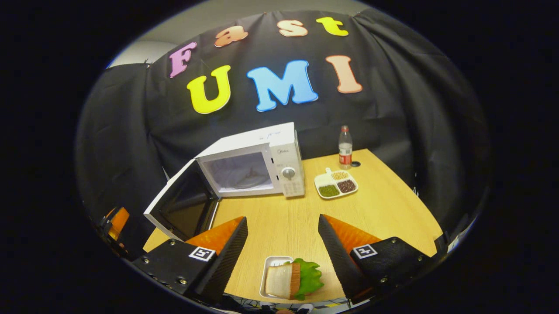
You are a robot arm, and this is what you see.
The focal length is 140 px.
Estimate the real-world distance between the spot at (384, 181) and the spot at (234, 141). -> 64.5cm.
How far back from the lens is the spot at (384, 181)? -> 43.7cm.
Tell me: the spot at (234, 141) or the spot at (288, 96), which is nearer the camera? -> The spot at (234, 141).
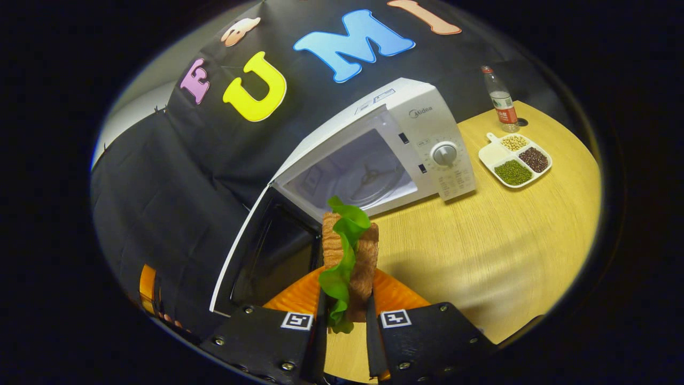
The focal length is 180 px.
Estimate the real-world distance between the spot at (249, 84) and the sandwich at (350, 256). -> 77.2cm.
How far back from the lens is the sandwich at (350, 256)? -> 10.0cm.
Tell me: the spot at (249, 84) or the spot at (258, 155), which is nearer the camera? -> The spot at (249, 84).
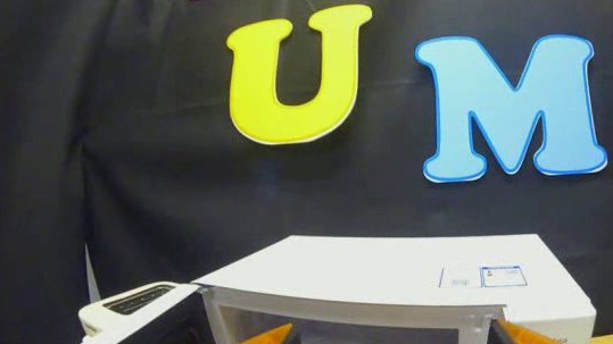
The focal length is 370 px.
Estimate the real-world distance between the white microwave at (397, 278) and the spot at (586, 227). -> 41.7cm.
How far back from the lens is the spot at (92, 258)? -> 84.1cm.
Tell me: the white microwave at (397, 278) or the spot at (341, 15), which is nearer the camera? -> The white microwave at (397, 278).
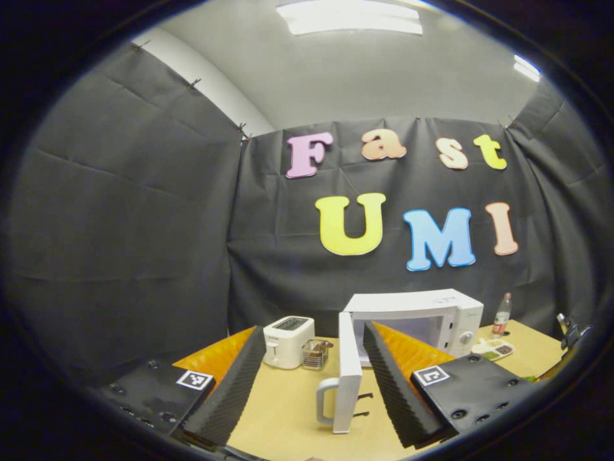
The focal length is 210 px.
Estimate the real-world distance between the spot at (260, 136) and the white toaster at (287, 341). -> 140.1cm.
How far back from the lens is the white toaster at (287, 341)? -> 55.3cm.
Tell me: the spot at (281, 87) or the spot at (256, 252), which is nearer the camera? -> The spot at (256, 252).
